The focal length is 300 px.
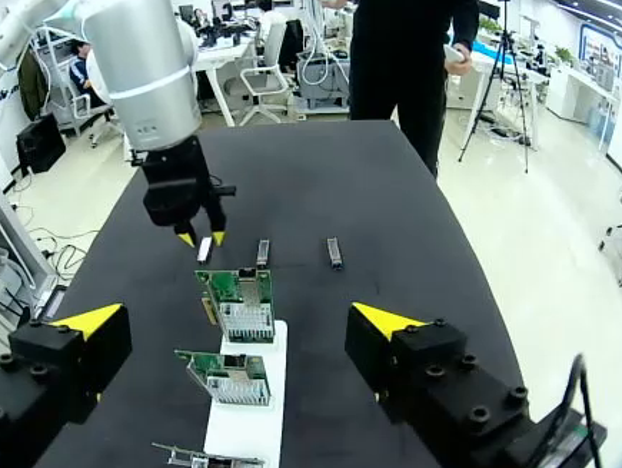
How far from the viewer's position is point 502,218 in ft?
5.49

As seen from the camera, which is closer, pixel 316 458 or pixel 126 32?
pixel 126 32

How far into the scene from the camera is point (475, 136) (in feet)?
7.96

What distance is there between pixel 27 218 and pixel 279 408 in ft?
8.71

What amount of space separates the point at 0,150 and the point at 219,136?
3.30 m

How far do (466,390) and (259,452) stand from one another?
0.29 metres

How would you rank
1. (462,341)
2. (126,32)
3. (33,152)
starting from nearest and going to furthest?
(462,341), (126,32), (33,152)

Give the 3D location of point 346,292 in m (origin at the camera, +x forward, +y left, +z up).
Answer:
(0.411, -0.051, -0.080)

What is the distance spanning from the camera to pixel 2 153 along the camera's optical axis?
74.27 inches

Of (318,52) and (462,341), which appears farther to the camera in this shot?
(318,52)

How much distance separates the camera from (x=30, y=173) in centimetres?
214.6

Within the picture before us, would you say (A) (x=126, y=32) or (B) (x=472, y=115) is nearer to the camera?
(A) (x=126, y=32)

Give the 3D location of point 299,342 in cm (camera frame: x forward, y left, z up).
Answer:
(35.8, 1.0, -13.4)

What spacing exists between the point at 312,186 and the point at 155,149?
32.7cm

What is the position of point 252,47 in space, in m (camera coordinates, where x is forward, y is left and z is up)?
(1.904, 0.381, 1.372)

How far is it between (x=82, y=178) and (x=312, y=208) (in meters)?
2.52

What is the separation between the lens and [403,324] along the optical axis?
0.307 ft

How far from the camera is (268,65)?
192.1 cm

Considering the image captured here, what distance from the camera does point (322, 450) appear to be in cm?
26.1

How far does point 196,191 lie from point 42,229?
7.172 feet

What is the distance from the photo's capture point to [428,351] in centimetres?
7.3

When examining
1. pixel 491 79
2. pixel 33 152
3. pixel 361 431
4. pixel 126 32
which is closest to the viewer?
pixel 126 32

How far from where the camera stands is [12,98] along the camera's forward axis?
185.4 cm
